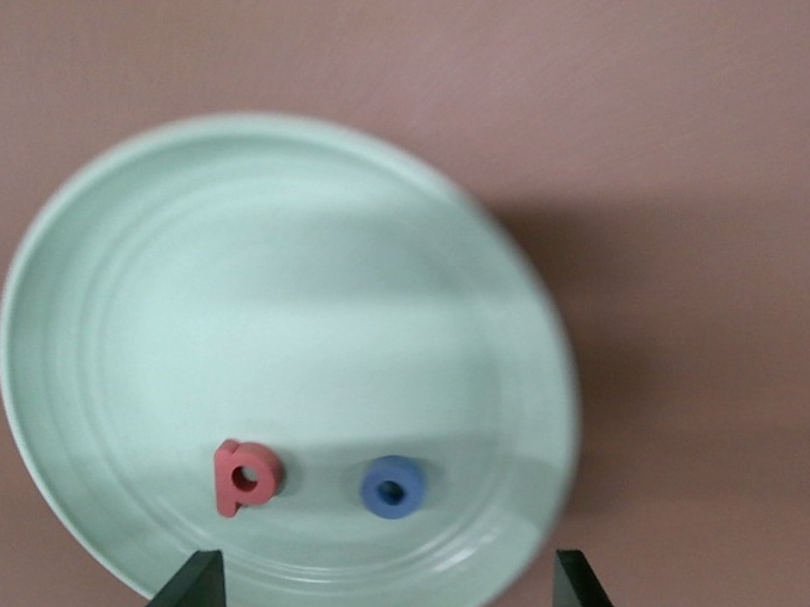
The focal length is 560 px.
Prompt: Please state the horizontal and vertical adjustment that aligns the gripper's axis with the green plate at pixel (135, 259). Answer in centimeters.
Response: Go 9.0 cm left and 9.1 cm up.

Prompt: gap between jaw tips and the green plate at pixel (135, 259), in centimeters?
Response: Estimated at 13.2 cm.

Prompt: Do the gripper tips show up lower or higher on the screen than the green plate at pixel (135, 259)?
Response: The gripper tips are lower in the image.

